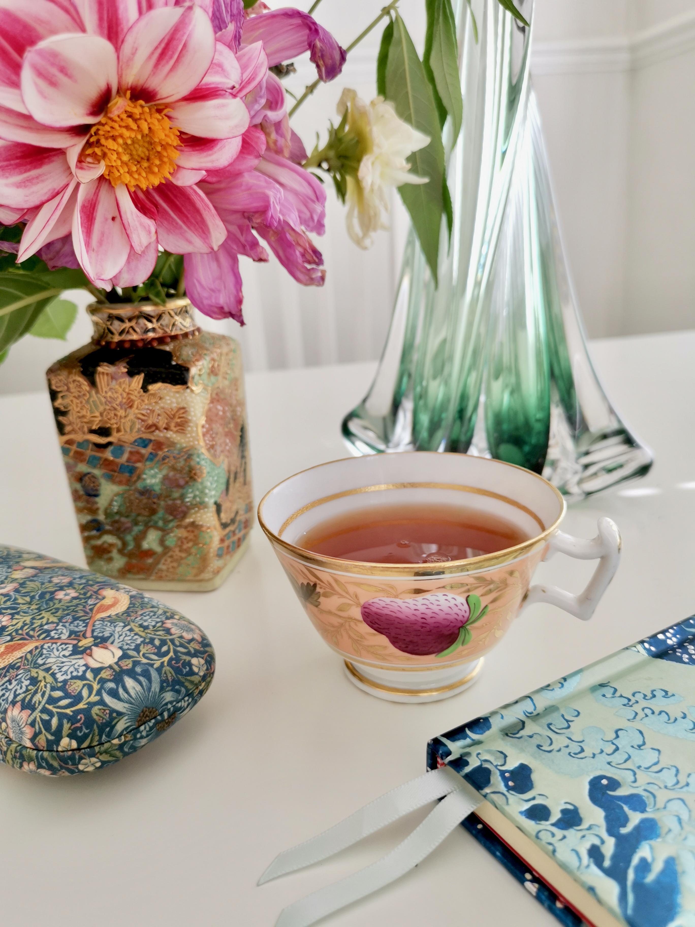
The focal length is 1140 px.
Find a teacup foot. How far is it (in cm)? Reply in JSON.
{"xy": [413, 682], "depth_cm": 38.3}
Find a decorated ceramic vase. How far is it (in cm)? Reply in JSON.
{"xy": [155, 446], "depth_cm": 43.9}
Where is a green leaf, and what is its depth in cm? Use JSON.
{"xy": [426, 157], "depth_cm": 41.8}
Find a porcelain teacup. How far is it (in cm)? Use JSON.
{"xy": [437, 590], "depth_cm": 35.1}
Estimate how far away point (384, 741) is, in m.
0.368
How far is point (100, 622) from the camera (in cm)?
36.9
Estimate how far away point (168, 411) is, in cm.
43.5
